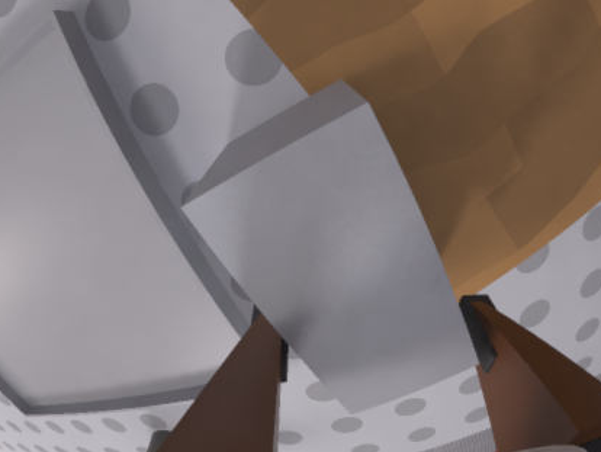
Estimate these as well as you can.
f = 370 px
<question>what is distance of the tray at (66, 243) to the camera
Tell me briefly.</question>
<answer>12.2 centimeters, roughly.</answer>
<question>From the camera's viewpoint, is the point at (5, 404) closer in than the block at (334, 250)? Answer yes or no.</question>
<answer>No.</answer>
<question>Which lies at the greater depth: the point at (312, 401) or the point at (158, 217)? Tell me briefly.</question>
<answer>the point at (312, 401)</answer>
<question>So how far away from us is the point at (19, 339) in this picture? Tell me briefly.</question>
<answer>Close to 15.2 centimeters.</answer>
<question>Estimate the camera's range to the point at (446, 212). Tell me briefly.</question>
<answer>11.8 centimeters.</answer>
